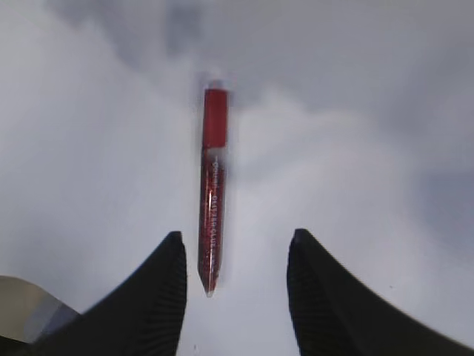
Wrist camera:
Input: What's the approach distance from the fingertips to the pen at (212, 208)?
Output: Approx. 8.8 cm.
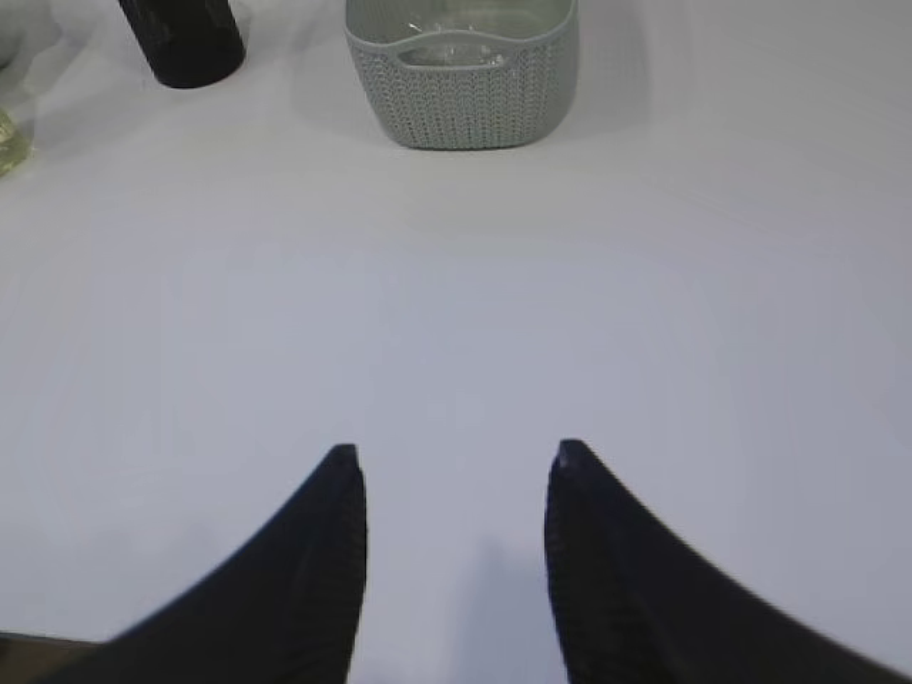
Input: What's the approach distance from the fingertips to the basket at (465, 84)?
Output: Approx. 37.2 cm.
